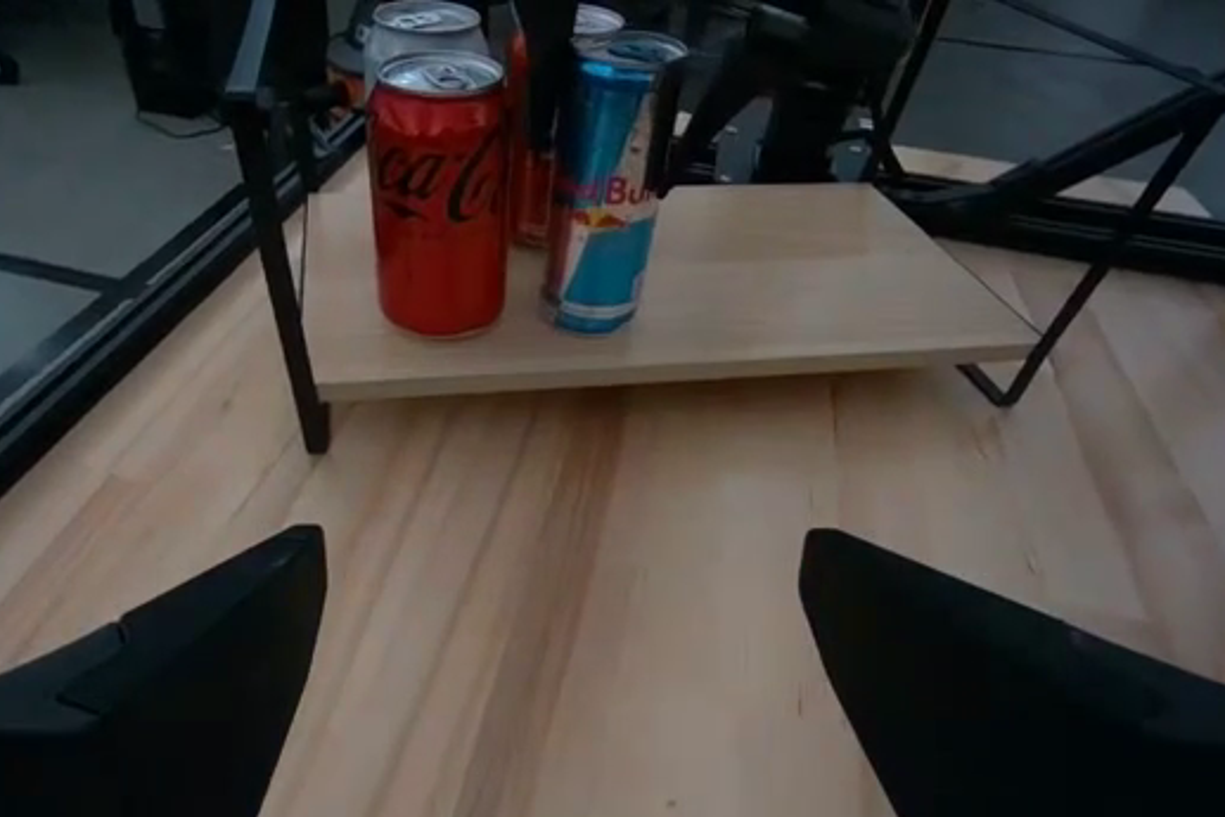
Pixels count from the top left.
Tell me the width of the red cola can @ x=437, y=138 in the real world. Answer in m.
0.059

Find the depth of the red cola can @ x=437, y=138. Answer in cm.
31.4

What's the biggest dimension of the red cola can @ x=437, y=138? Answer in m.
0.126

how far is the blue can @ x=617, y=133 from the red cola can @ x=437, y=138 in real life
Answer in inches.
3.3

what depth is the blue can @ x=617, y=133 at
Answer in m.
0.343

